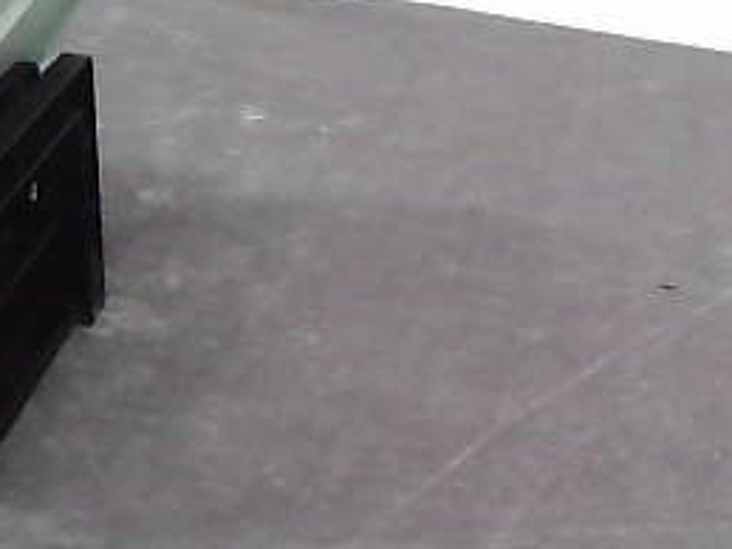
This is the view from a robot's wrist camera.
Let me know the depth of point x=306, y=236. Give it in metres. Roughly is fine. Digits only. 0.46
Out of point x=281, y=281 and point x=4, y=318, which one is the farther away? point x=281, y=281
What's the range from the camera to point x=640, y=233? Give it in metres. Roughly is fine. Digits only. 0.49
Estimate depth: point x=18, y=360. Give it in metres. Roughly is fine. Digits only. 0.35
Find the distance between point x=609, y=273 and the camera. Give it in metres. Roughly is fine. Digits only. 0.46
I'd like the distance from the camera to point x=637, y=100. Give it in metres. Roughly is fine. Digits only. 0.63
